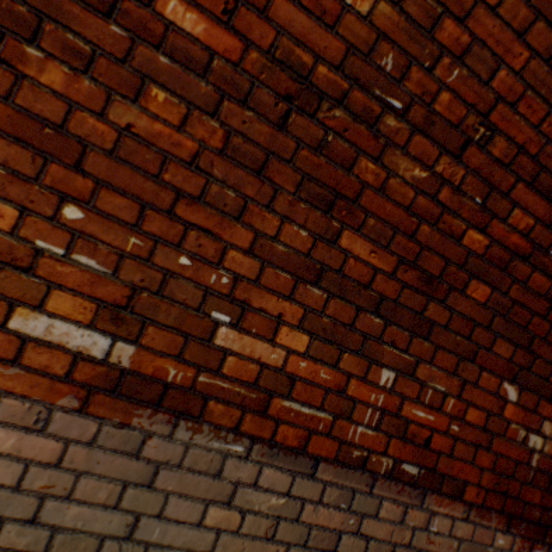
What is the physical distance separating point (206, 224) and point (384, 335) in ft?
2.96

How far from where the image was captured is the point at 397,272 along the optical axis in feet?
6.39

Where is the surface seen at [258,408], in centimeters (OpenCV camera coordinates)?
(-6, 53, 175)

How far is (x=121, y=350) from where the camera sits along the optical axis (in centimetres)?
159

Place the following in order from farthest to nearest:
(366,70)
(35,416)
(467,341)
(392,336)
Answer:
(467,341) → (392,336) → (366,70) → (35,416)

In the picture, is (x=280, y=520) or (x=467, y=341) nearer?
(x=280, y=520)

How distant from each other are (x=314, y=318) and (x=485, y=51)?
121 cm

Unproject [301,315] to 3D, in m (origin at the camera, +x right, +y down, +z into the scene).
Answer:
(0.11, 0.17, 1.82)

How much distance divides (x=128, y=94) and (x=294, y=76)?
57 cm

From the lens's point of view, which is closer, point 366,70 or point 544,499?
point 366,70

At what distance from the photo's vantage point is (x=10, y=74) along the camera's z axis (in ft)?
4.87

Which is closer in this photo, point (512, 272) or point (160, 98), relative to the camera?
point (160, 98)

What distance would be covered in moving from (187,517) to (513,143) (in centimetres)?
200

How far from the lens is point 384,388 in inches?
77.0

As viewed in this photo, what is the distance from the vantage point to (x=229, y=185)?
1703 millimetres

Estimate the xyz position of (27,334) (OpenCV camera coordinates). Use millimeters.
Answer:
(-788, 195, 1492)

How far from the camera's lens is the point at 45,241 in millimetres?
1525

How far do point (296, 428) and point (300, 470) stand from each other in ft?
0.59

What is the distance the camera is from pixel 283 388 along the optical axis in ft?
5.87

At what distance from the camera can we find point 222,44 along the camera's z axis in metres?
1.61

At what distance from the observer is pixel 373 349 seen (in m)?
1.93

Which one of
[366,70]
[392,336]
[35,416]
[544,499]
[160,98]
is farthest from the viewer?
[544,499]

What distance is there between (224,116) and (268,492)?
144 centimetres
